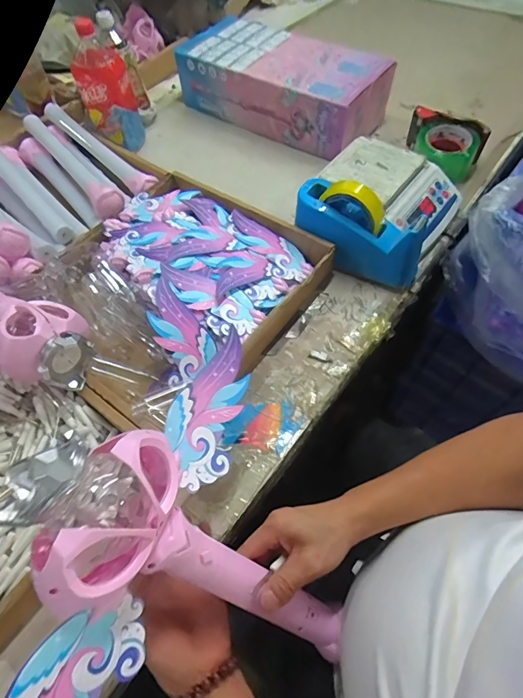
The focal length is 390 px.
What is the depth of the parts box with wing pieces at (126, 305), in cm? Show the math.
Opposite edges: (92, 394), (334, 248)
Real size ≈ 42.4 cm
Apparent size = √((334 - 92)² + (394 - 248)²) = 283 px
Depth = focal length · real size / apparent size = 390 · 42.4 / 283 = 58.4 cm
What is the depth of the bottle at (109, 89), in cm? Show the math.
Opposite edges: (81, 17), (136, 151)
Real size ≈ 27.5 cm
Apparent size = √((136 - 81)² + (151 - 17)²) = 145 px
Depth = focal length · real size / apparent size = 390 · 27.5 / 145 = 74.0 cm
